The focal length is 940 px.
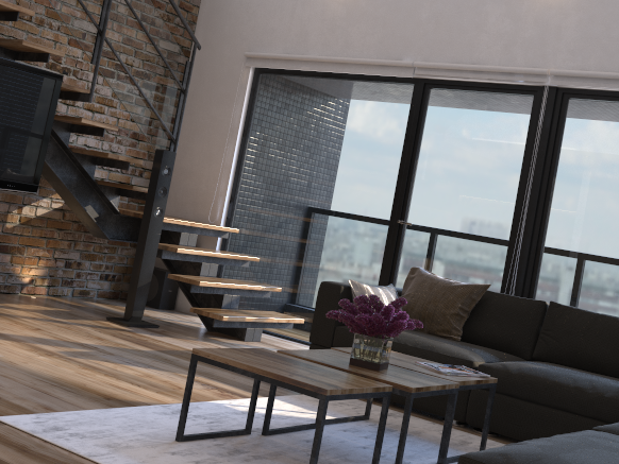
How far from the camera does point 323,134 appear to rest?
282 inches

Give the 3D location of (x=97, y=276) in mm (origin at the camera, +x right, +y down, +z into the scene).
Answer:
(-1664, 346, 7618)

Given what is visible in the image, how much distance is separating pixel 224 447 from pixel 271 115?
4.22 m

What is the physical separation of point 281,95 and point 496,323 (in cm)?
285

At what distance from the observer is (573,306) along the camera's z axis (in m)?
5.85

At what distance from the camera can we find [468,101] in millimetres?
6446

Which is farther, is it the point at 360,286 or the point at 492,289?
the point at 492,289

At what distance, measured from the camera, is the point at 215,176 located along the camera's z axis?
7.69 m

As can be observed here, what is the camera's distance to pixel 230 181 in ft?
24.9

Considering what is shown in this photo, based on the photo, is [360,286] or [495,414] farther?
[360,286]

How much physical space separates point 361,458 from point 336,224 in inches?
131

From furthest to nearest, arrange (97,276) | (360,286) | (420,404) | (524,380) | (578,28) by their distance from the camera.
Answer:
(97,276), (578,28), (360,286), (420,404), (524,380)

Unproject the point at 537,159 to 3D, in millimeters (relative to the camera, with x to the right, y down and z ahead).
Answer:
(1484, -469, 6033)

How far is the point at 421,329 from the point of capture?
18.3 feet

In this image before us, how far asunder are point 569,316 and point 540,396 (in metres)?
0.86

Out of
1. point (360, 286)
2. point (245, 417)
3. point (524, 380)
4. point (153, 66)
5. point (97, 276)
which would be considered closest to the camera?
point (245, 417)

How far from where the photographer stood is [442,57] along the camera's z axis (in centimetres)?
650

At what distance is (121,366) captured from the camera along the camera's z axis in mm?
4941

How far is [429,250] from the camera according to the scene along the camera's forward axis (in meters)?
6.52

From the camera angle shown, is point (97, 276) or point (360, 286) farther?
point (97, 276)

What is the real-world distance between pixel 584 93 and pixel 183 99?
9.02 ft

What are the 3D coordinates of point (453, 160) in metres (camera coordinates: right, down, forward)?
(1.00, -0.49, 6.47)

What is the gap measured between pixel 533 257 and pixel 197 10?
3.72 m
